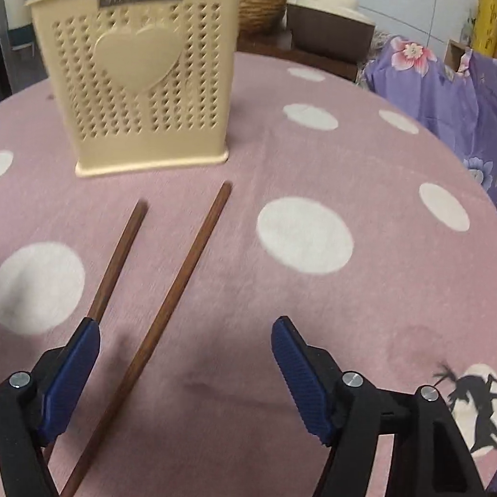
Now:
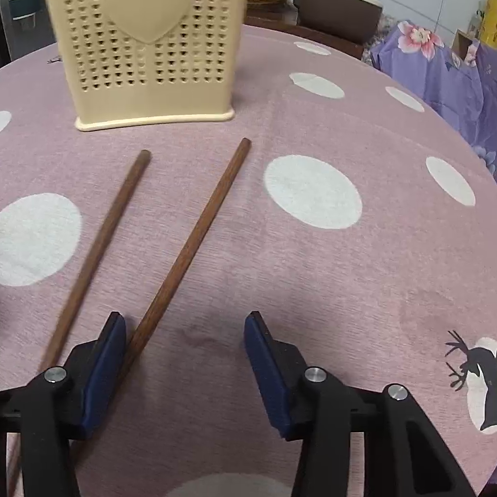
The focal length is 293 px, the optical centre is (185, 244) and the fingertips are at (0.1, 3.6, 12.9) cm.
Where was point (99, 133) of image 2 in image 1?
[98, 180]
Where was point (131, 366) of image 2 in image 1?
[123, 402]
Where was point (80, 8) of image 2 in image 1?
[74, 58]
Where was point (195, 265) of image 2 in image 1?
[189, 315]
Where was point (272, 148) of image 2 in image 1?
[265, 192]
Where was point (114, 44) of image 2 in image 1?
[109, 93]
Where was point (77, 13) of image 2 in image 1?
[71, 63]
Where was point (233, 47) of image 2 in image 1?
[225, 91]
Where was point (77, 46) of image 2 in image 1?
[73, 96]
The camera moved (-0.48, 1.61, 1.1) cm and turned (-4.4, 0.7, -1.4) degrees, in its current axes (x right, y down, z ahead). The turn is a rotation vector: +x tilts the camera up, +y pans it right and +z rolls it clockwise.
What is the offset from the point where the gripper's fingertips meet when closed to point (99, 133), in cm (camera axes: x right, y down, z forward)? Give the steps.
Match in image 1: (98, 180)
Lens distortion: too large to triangulate
Depth ~ 21.6 cm
Right of the camera ~ -6.8 cm
Down from the camera ~ -8.9 cm
From the fingertips = (right, down, depth) - fingertips = (-6.8, -8.9, 21.6) - (0.1, 3.6, 12.9) = (-6.9, -12.5, 8.7) cm
Would the fingertips close on that exact spot? no
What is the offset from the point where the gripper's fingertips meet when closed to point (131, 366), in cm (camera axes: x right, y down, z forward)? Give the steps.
Match in image 1: (123, 402)
Lens distortion: too large to triangulate
Depth ~ 11.6 cm
Right of the camera ~ -2.3 cm
Down from the camera ~ 5.2 cm
From the fingertips = (right, down, depth) - fingertips = (-2.3, 5.2, 11.6) - (0.1, 3.6, 12.9) = (-2.4, 1.6, -1.3) cm
Would the fingertips close on that exact spot? maybe
